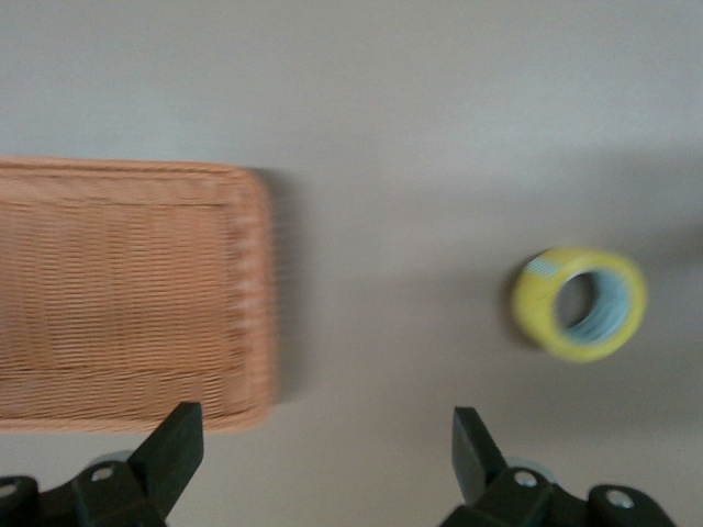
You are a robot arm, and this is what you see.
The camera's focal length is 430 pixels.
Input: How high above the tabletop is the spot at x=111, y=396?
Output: 2.9 cm
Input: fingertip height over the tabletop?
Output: 27.3 cm
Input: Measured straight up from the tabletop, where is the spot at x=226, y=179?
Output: 6.3 cm
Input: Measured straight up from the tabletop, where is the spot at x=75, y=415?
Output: 4.7 cm
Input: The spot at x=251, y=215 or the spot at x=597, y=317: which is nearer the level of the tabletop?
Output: the spot at x=597, y=317
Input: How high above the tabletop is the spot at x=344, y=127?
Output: 0.0 cm
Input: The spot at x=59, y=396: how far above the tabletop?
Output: 2.8 cm
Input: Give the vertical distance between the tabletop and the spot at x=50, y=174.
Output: 6.1 cm
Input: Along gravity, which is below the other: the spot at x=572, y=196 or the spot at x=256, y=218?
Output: the spot at x=572, y=196
